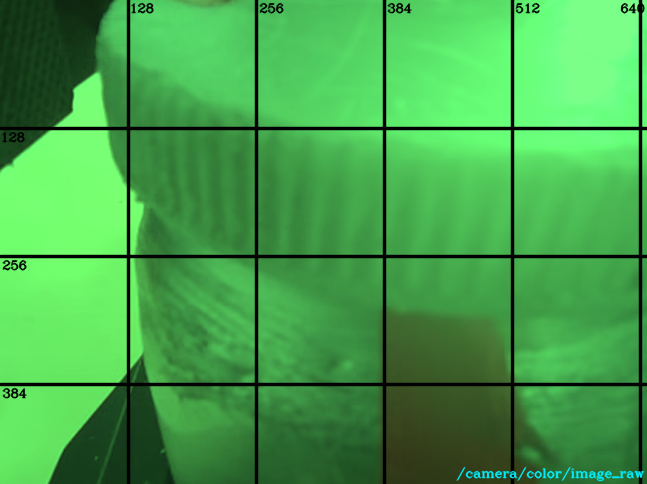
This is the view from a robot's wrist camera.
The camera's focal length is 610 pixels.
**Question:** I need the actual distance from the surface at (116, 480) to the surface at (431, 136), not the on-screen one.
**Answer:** 4.5 cm.

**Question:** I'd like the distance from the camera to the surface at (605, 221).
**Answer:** 4.8 cm.

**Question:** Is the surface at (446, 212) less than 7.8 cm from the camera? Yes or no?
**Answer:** Yes.

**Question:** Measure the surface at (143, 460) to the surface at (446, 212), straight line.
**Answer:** 4.0 cm.

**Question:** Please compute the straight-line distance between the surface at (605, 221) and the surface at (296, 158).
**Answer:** 2.4 cm.

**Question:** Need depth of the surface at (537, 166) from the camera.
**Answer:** 4.5 cm.

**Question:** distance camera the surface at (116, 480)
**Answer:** 5.9 cm.

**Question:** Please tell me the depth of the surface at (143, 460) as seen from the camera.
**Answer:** 6.2 cm.

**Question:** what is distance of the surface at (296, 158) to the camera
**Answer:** 4.7 cm.

